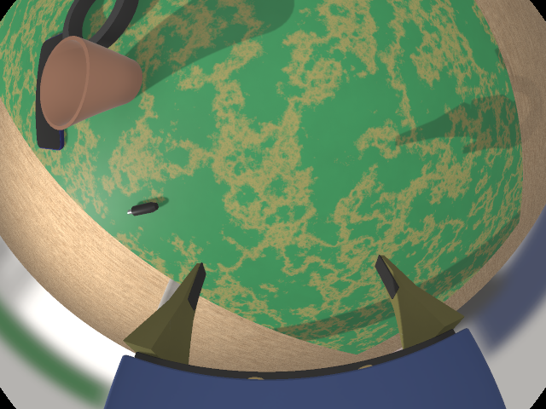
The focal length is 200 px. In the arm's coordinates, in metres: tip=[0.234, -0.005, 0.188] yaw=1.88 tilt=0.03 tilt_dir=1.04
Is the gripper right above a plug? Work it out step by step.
Plug: at (143, 209)
Going straight down, the gripper lands at: (281, 192)
Offset right in the image ≈ -0.153 m
Offset up in the image ≈ -0.006 m
Image right, in the arm's axes = (cos(yaw), sin(yaw)) = (cos(1.88), sin(1.88)) = (-0.304, 0.953)
Image up, in the arm's axes = (-sin(yaw), cos(yaw)) = (-0.953, -0.304)
Move = offset right · image right + offset up · image up = -0.153 · (-0.304, 0.953) + (-0.006) · (-0.953, -0.304) = (0.052, -0.144) m
Target = tip + move = (0.234, -0.005) + (0.052, -0.144) = (0.286, -0.149) m
Length of the move = √(0.052² + (-0.144)²) = 0.153 m
Lined up (within 0.02 m)? 0.153 ≥ 0.02, so no
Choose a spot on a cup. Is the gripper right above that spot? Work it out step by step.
Cup: at (101, 82)
Going straight down, the gripper lands at: (281, 192)
Offset right in the image ≈ -0.124 m
Offset up in the image ≈ 0.124 m
Image right, in the arm's axes = (cos(yaw), sin(yaw)) = (cos(1.88), sin(1.88)) = (-0.304, 0.953)
Image up, in the arm's axes = (-sin(yaw), cos(yaw)) = (-0.953, -0.304)
Move = offset right · image right + offset up · image up = -0.124 · (-0.304, 0.953) + 0.124 · (-0.953, -0.304) = (-0.080, -0.156) m
Target = tip + move = (0.234, -0.005) + (-0.080, -0.156) = (0.154, -0.161) m
Length of the move = √((-0.080)² + (-0.156)²) = 0.175 m
Lined up (within 0.02 m)? 0.175 ≥ 0.02, so no
